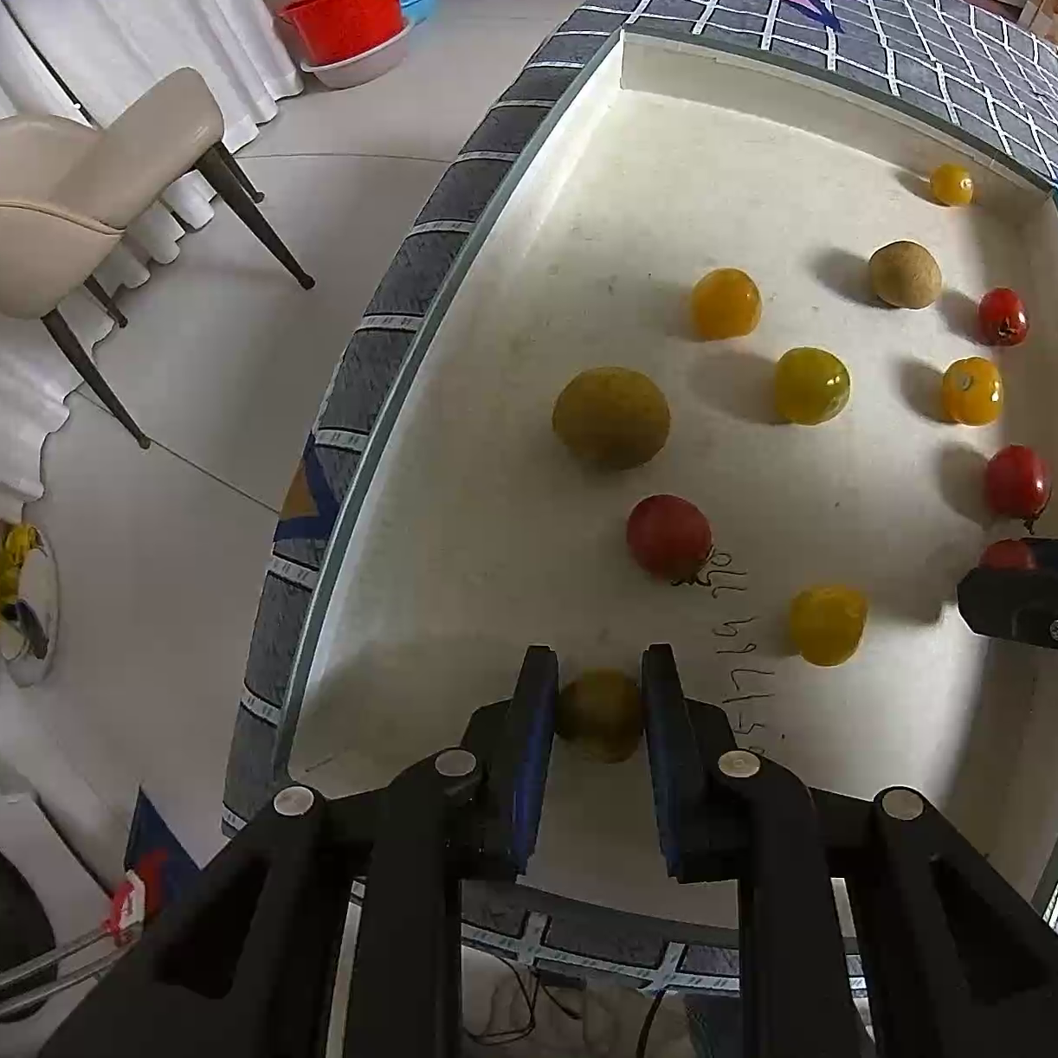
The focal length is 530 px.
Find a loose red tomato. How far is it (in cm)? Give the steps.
Pixel: (668, 537)
Endpoints: (627, 517), (708, 558)
Size in the image = √((708 − 627)² + (558 − 517)²) = 91 px
True size ≈ 2.1 cm
Distance from the camera = focal length × true size ÷ size in the image = 530 × 2.1 ÷ 91 = 12.2 cm
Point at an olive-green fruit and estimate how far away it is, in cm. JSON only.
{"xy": [599, 714], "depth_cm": 10.8}
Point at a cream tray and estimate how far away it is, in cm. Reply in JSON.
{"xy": [459, 296], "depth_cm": 12.5}
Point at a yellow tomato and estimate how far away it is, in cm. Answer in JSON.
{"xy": [827, 623], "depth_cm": 11.4}
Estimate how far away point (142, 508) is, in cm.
72.2
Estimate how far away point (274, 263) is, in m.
0.820
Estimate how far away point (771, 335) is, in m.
0.149
